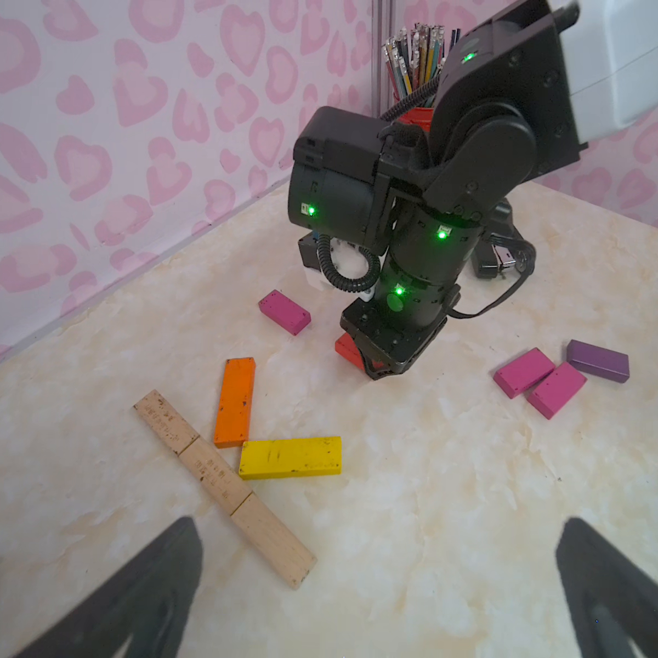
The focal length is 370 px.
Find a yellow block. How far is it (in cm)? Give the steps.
Position in the image: (296, 458)
Endpoints: (240, 460), (341, 455)
Apparent size = sqrt((341 - 240)^2 + (460 - 455)^2) = 101 px
True size ≈ 9.0 cm
Depth = focal length * true size / apparent size = 370 * 9.0 / 101 = 33.0 cm
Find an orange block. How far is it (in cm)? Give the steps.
Position in the image: (238, 382)
Endpoints: (229, 447), (242, 359)
Apparent size = sqrt((242 - 229)^2 + (447 - 359)^2) = 89 px
True size ≈ 8.7 cm
Depth = focal length * true size / apparent size = 370 * 8.7 / 89 = 36.2 cm
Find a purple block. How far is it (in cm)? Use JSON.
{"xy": [519, 375], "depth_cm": 38.5}
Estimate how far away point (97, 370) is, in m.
0.404
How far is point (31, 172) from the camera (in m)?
0.391
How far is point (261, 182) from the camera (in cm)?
62.8
